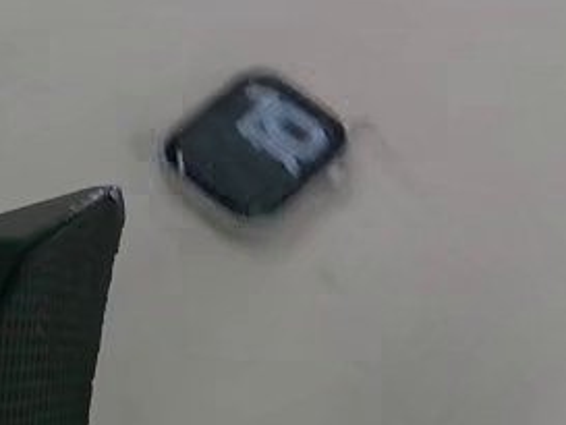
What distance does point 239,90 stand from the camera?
206 millimetres

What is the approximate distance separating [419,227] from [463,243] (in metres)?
0.01

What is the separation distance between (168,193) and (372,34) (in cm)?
7.9

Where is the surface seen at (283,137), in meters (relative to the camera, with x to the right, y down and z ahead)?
(0.000, -0.018, 0.200)

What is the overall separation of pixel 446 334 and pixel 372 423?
2.8 centimetres

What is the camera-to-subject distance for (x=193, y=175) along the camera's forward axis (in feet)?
0.64

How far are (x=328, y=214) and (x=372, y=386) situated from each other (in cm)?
4.4

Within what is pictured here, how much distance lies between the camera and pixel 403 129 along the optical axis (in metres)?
0.22

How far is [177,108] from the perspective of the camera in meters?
0.21

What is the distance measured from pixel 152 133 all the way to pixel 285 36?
0.05 m

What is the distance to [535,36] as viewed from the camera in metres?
0.24

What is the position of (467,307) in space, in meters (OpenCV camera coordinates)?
(0.043, 0.022, 0.191)

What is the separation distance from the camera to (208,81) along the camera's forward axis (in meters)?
0.22

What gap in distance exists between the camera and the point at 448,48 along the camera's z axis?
0.23 meters

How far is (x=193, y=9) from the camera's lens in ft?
0.75

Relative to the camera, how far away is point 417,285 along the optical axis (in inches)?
7.61

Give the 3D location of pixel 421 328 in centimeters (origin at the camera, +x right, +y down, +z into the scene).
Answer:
(3.2, 2.6, 18.8)
